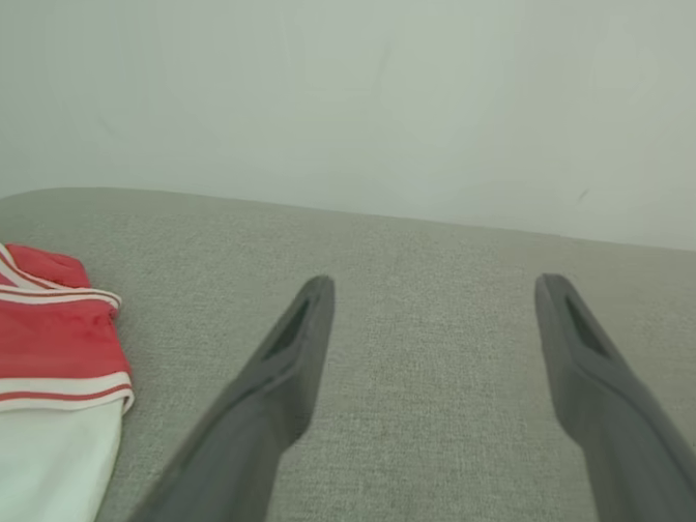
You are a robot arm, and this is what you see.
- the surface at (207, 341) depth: 29.2 cm
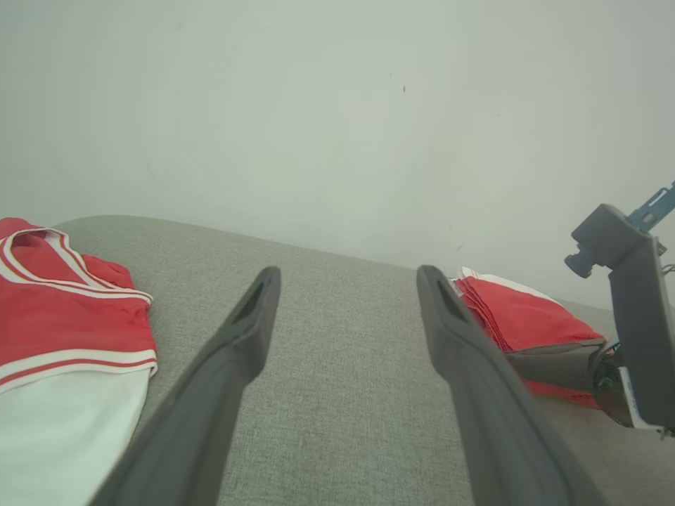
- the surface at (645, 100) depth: 55.1 cm
